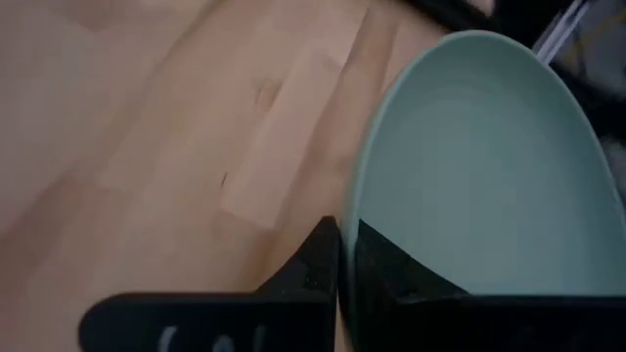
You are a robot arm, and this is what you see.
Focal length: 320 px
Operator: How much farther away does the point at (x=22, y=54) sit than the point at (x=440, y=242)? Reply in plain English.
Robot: About 6.8 cm further away.
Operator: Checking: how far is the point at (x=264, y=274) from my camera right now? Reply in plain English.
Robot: It's 22.4 cm away.
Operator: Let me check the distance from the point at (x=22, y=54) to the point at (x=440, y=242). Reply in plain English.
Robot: My estimate is 29.5 cm.
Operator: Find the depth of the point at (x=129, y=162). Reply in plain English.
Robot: The camera is 21.7 cm from the point at (x=129, y=162).
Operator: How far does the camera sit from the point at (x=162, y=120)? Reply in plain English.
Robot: About 23.7 cm from the camera.
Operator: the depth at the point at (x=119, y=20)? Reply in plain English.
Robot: Depth: 25.8 cm.
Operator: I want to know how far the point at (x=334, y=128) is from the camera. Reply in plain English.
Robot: 30.3 cm or so.
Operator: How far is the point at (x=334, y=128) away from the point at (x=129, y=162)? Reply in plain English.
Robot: They're about 17.3 cm apart.
